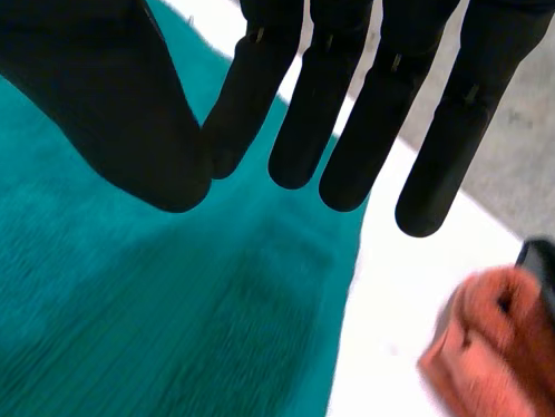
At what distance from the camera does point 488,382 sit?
20.9 centimetres

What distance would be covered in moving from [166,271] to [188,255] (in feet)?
0.051

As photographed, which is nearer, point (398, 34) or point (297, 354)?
point (398, 34)

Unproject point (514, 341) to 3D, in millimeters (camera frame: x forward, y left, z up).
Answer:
(235, -129, -73)

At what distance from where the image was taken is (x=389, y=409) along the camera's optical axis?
0.699 feet

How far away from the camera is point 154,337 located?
0.169 m

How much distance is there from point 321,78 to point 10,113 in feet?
0.516

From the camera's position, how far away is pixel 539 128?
0.516 m

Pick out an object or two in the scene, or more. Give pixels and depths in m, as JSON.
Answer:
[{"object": "flat towel", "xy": [95, 354], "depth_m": 0.153}]

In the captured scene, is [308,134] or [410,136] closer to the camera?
[308,134]

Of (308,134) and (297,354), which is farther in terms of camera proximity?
(297,354)

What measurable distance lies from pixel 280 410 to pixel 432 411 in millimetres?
98

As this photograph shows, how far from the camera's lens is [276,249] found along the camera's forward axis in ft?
0.800

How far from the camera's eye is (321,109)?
13.6cm

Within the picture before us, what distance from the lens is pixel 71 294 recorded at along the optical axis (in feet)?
0.536

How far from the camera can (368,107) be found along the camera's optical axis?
133 mm

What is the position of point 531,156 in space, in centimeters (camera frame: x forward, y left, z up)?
(53.0, -30.7, 6.3)

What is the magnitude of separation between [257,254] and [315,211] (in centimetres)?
7.5
